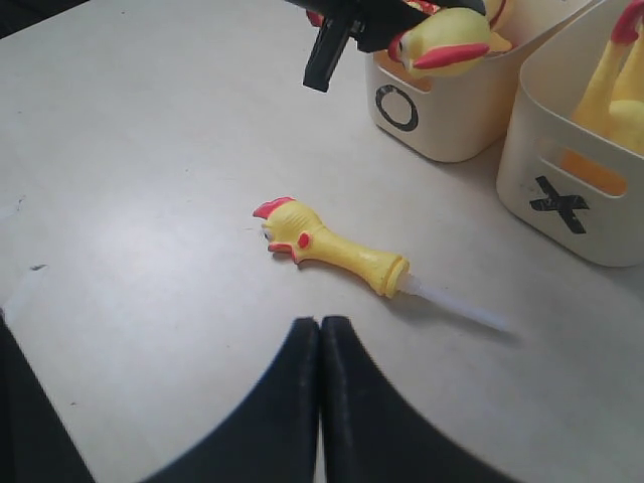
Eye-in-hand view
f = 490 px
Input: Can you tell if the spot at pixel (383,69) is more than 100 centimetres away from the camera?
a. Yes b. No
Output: b. No
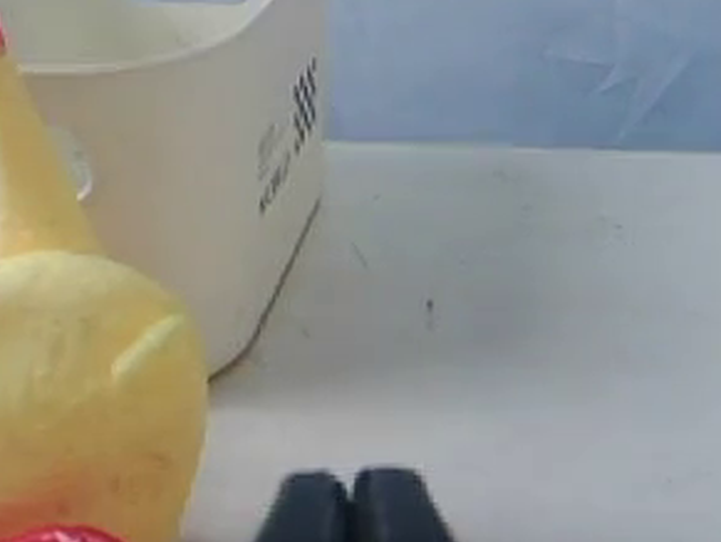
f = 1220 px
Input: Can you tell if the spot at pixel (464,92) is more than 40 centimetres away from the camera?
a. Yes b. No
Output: a. Yes
